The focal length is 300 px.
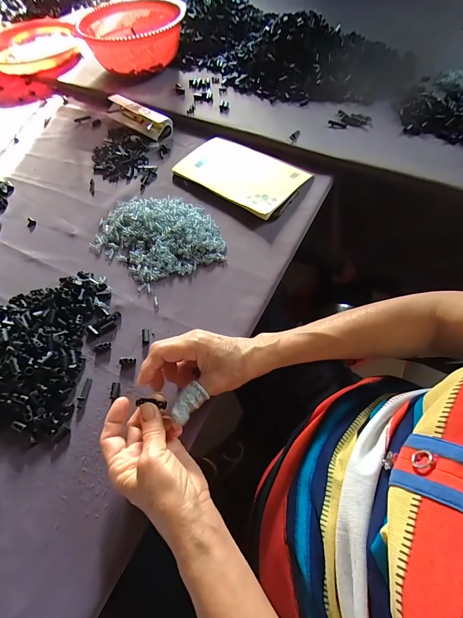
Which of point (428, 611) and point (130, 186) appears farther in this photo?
point (130, 186)

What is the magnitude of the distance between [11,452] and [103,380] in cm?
11.3

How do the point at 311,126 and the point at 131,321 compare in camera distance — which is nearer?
the point at 131,321

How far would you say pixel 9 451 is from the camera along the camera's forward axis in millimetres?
319

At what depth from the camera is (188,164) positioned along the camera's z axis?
526 mm

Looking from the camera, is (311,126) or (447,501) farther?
(311,126)

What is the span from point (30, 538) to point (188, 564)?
6.83 inches

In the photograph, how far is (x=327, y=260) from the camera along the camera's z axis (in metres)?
0.81

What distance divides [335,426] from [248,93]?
26.76 inches

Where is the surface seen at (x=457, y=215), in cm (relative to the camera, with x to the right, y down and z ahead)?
(36.5, -15.1, 47.9)

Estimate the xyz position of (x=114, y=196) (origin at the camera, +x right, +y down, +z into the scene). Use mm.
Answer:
(-206, -196, 520)

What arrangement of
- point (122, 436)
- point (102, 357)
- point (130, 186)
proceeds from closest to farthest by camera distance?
point (122, 436), point (102, 357), point (130, 186)

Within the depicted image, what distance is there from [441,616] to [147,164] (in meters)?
0.64

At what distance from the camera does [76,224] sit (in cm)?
48.8

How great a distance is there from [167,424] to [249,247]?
0.28 metres

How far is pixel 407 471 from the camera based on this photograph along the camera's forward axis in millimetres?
208

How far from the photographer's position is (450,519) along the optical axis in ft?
0.57

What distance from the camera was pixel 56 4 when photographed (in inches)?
36.72

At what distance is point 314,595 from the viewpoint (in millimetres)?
235

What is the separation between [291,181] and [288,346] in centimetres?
31.8

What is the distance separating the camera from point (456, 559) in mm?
156

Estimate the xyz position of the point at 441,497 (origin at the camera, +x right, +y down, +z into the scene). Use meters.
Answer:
(0.129, 0.116, 0.182)

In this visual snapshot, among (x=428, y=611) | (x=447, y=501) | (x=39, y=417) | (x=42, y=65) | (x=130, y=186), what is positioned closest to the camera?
(x=428, y=611)
